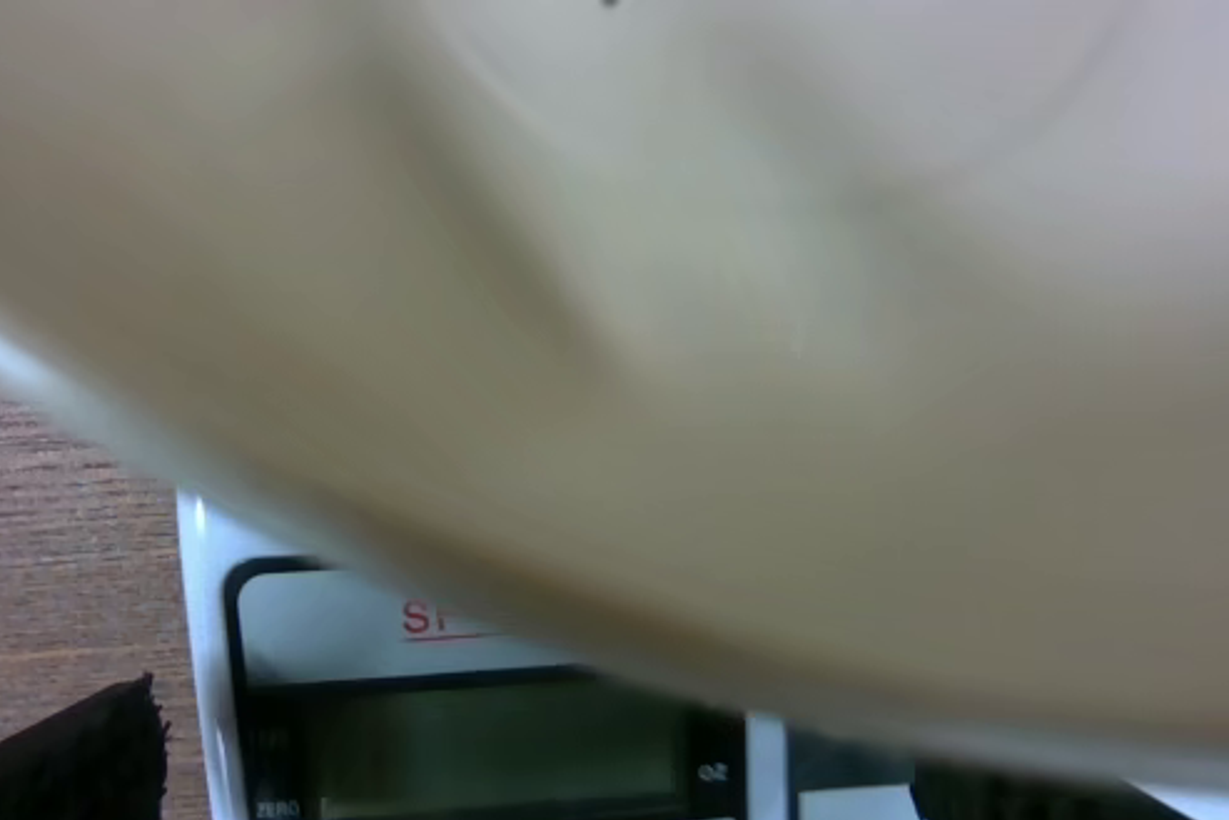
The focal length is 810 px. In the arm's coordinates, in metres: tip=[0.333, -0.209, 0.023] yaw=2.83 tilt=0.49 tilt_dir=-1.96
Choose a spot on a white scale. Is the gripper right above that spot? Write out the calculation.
White scale: at (442, 768)
Spot straight below the gripper: (548, 704)
Error right in the picture ≈ -0.015 m
Error up in the picture ≈ -0.010 m
Picture right, in the arm's axes = (cos(yaw), sin(yaw)) = (cos(2.83), sin(2.83)) = (-0.952, 0.307)
Picture up, in the arm's axes = (-sin(yaw), cos(yaw)) = (-0.307, -0.952)
Move = error right × picture right + error up × picture up = -0.015 × (-0.952, 0.307) + (-0.010) × (-0.307, -0.952) = (0.017, 0.005) m
New position = tip + move = (0.333, -0.209) + (0.017, 0.005) = (0.350, -0.204) m
Length of the move = √(0.017² + 0.005²) = 0.018 m
Lined up (within 0.02 m)? 0.018 < 0.02, so yes
